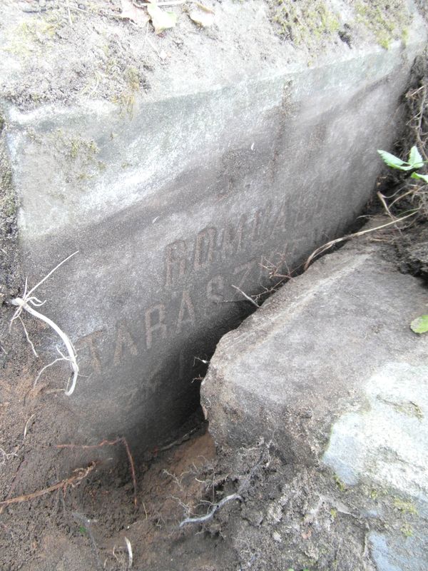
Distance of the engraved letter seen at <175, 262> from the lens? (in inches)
Estimated at 31.3 in.
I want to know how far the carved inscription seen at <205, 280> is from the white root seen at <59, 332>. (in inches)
They're about 9.1 in apart.
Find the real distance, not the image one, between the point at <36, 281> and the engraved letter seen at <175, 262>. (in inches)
Around 6.5 in.
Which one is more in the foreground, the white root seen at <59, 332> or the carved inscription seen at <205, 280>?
The white root, I think.
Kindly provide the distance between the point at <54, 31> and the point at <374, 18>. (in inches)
Looks like 16.7 in.
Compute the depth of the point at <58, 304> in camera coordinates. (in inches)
Maybe 27.9 in.
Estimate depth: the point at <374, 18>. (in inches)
Roughly 35.4 in from the viewpoint.
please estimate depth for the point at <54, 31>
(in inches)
25.6 in from the camera.
